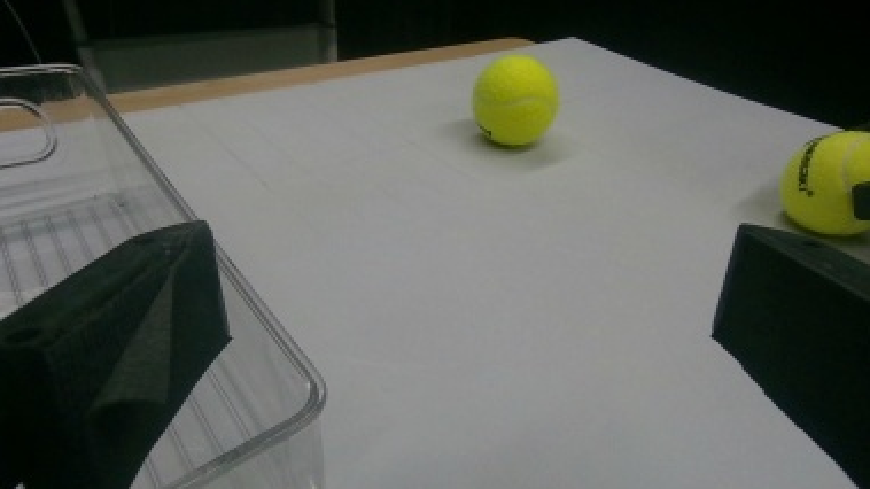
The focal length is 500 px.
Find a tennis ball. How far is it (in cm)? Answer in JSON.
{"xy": [517, 90], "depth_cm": 35.9}
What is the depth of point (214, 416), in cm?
18.5
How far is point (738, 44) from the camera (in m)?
0.680
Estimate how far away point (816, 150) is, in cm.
31.4
